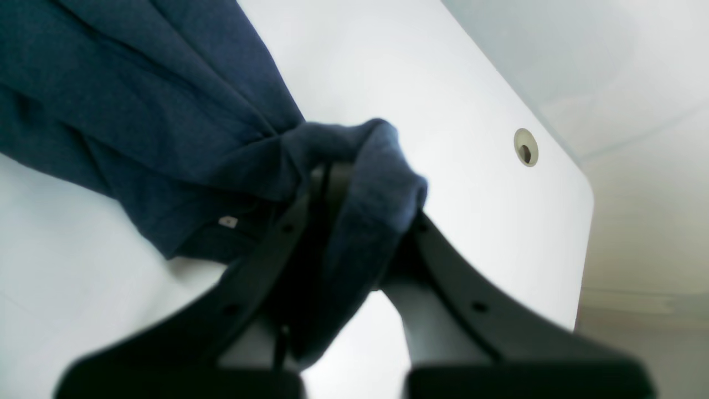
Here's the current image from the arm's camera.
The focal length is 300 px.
Query: Depth of pixel column 112, row 254 from the viewer?
[A] 4.7 inches
[B] 8.3 inches
Result: [B]
Query: depth from camera for pixel column 374, row 78
[A] 25.6 inches
[B] 14.0 inches
Result: [B]
Query: Give the depth of pixel column 137, row 211 relative to the camera.
[A] 4.9 inches
[B] 7.5 inches
Result: [B]
Query: How far is pixel column 334, row 94 from where the picture was taken?
[A] 22.6 inches
[B] 12.7 inches
Result: [B]
Query: Please determine how far apart pixel column 112, row 254 and pixel column 181, row 115 are.
[A] 4.4 inches
[B] 2.5 inches
[C] 1.5 inches
[D] 0.9 inches
Result: [A]
Query: distance from camera to pixel column 181, row 115?
[A] 22.2 inches
[B] 7.5 inches
[C] 12.9 inches
Result: [B]
Query: For this image, determine the depth of pixel column 561, row 111.
[A] 45.2 inches
[B] 22.3 inches
Result: [B]
Query: Depth estimate for pixel column 68, row 58, please.
[A] 12.7 inches
[B] 6.6 inches
Result: [B]
